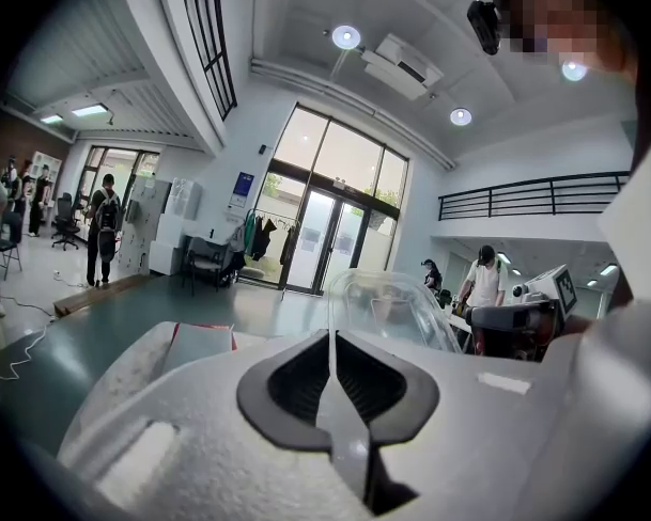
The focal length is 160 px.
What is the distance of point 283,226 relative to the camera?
10.370 ft

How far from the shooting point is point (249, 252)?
103.52 inches

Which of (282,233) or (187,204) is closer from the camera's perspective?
(187,204)

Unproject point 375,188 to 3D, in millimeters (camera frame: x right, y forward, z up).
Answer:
(1267, 3745, 1819)

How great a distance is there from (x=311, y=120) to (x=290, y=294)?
4.092 m

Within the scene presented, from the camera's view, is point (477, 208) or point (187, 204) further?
point (477, 208)

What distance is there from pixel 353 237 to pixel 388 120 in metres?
3.105

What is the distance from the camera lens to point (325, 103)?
282.1 cm

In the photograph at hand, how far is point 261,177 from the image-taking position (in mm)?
2774

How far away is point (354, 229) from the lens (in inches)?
148.82

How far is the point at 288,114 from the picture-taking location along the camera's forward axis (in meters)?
2.719

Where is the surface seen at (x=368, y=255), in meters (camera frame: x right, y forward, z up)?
(1.063, 3.934, 0.117)

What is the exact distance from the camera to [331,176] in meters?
3.424

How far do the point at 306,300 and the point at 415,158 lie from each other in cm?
467.4

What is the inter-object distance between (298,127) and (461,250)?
609.9 centimetres

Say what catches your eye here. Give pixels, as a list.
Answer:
- clear plastic box (392, 310)

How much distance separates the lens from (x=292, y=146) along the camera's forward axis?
3078 mm

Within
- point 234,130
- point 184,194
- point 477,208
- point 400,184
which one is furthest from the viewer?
point 400,184
